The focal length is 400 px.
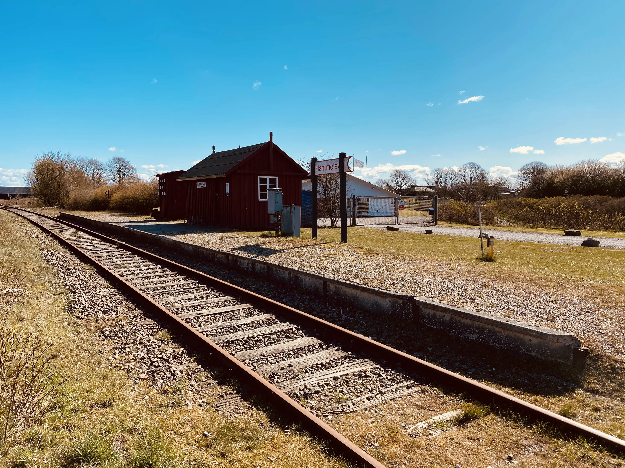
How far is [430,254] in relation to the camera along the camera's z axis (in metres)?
11.9

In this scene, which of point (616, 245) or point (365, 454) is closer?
point (365, 454)

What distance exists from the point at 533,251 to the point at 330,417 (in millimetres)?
11952

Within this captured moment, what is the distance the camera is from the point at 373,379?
421cm

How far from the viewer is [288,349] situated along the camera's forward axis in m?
5.00

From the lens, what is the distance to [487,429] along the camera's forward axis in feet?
10.7

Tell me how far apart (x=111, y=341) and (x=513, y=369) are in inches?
198

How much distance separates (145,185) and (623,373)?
37050mm

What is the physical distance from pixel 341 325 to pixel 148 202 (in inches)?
1262

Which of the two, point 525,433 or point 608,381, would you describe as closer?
point 525,433

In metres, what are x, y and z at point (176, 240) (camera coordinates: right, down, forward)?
(-4.82, 0.22, 14.03)

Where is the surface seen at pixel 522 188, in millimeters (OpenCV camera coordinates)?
(30094, -6583, 56688)

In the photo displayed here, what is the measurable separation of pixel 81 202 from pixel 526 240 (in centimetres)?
4556

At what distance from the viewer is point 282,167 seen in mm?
20375

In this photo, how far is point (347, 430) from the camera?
10.7ft

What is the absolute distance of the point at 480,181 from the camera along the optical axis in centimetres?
4756

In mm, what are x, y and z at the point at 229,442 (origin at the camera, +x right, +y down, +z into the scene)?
(-639, 1615, 3066)

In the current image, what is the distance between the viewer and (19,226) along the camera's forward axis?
21.5 metres

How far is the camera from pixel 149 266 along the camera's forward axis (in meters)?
10.5

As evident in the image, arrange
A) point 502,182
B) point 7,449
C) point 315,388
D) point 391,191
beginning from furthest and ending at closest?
point 502,182, point 391,191, point 315,388, point 7,449

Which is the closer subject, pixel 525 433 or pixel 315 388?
pixel 525 433

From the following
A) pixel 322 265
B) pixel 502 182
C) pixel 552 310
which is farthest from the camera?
pixel 502 182

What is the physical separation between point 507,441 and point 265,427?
6.38 ft
